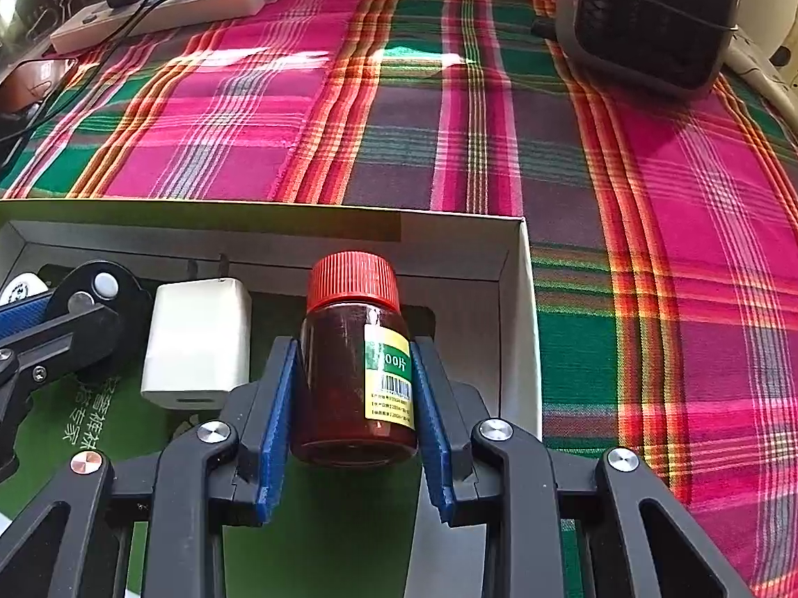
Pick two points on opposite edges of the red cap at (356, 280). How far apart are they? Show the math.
Real size ≈ 2.5 cm
Edges: (309, 281), (395, 280)
Size in pixels = √((395 − 309)² + (281 − 280)²) = 86 px
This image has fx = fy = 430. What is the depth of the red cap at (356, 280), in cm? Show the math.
Distance = focal length × real size ÷ size in pixels = 430 × 2.5 ÷ 86 = 12.5 cm
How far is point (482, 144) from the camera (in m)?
0.192
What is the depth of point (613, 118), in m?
0.196
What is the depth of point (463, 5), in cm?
29.4
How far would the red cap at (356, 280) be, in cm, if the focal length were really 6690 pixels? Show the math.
Distance = focal length × real size ÷ size in pixels = 6690 × 2.5 ÷ 86 = 194.5 cm
